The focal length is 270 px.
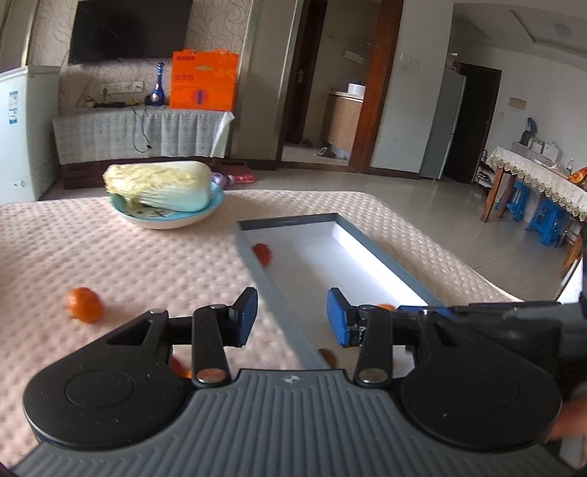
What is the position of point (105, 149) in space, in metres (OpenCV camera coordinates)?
(-1.194, -0.511, 1.394)

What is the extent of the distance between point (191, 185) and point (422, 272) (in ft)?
1.312

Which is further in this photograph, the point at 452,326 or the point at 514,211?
the point at 514,211

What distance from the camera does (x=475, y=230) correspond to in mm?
2096

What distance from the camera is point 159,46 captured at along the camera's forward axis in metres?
1.449

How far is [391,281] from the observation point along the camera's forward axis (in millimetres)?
351

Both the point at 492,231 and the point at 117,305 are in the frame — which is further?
the point at 492,231

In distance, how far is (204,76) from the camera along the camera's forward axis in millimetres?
1415

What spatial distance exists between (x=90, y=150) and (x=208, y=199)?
1.535 metres

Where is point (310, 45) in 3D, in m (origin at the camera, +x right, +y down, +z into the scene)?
(0.222, -2.373, 2.949)

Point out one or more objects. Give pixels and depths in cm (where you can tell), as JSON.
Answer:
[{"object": "cabbage", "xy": [161, 186], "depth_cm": 40.1}, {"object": "blue bowl", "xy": [165, 217]}, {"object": "orange", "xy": [84, 299], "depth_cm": 21.1}]

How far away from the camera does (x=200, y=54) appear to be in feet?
4.314

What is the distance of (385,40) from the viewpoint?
2.128 metres

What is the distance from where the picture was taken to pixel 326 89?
335.5cm

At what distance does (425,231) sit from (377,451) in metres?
2.083

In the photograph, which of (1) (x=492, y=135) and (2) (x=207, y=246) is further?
(1) (x=492, y=135)

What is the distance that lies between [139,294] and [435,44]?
3.366 metres

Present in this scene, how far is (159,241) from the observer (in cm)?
36.8
